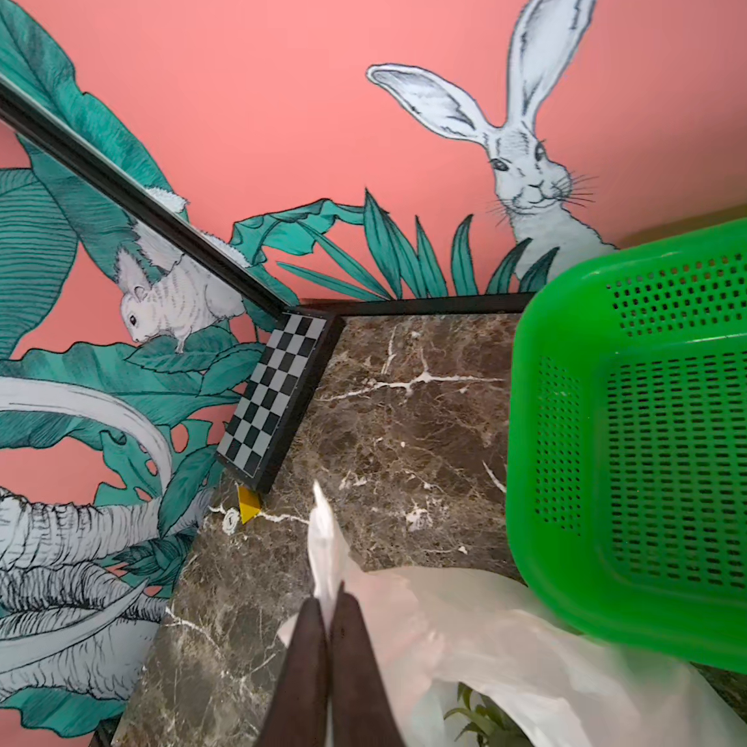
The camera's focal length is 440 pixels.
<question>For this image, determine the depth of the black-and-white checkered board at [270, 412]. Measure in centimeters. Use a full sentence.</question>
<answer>The range from the camera to the black-and-white checkered board at [270, 412] is 69cm.</answer>
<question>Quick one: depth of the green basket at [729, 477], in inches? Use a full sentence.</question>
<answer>In this image, the depth of the green basket at [729, 477] is roughly 13in.</answer>
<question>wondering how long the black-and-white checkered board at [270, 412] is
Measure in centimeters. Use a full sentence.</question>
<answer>From one end to the other, the black-and-white checkered board at [270, 412] is roughly 26cm.</answer>
